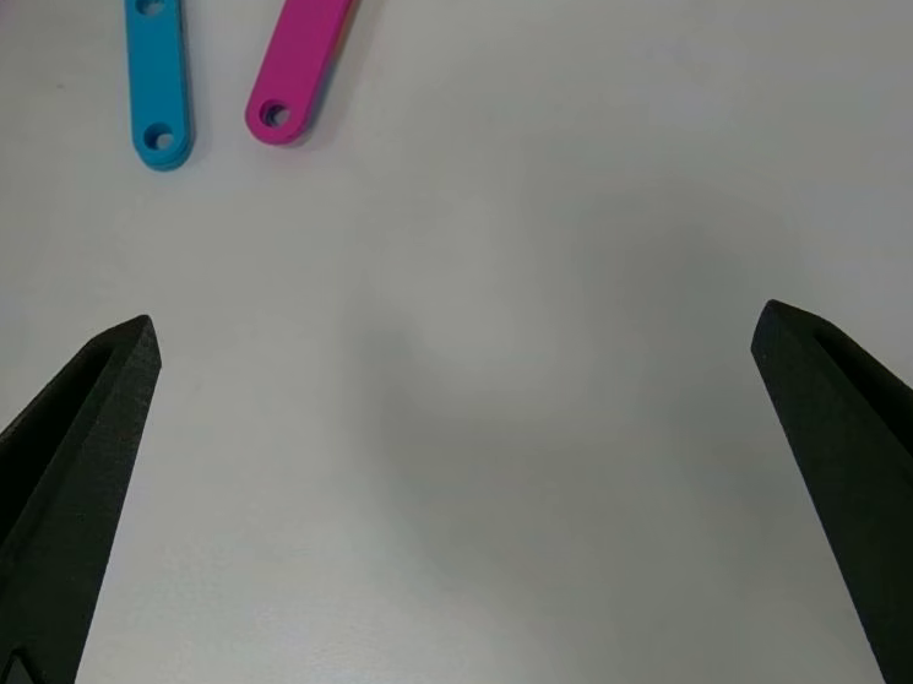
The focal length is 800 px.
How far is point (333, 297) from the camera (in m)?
0.246
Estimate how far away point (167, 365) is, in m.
0.248
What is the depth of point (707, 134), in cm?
24.3
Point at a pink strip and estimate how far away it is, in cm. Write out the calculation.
Position in the image: (316, 11)
Opposite edges: (281, 13), (342, 36)
Size in pixels = √((342 - 281)² + (36 - 13)²) = 65 px
Real size ≈ 2.1 cm
Distance = focal length × real size / size in pixels = 800 × 2.1 / 65 = 25.8 cm
